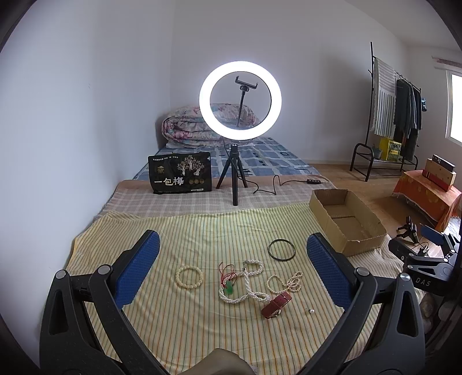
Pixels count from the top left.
I'd like to know the width of the black bag seen at <172, 172>. In centimeters, please.
14.5 cm
distance from camera to the black bag seen at <172, 172>? In centimeters, please.
62.9 cm
In terms of depth, which comes first from the camera: the striped yellow cloth seen at <182, 324> or the tripod seen at <233, 160>?
the striped yellow cloth
